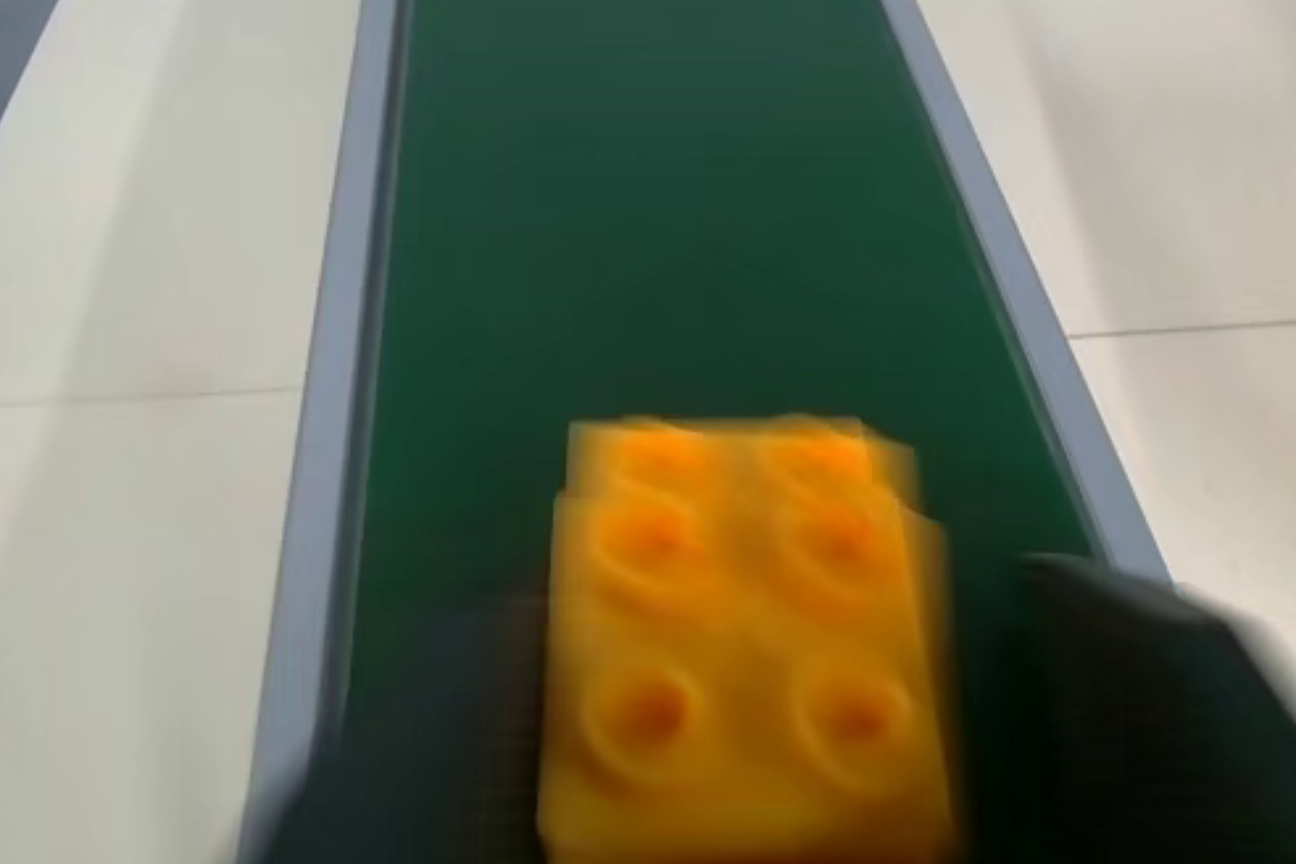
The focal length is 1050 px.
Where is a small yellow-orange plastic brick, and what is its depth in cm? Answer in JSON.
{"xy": [746, 736], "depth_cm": 8.3}
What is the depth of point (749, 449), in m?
0.10
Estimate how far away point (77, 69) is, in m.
0.29
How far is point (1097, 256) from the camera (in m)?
0.24
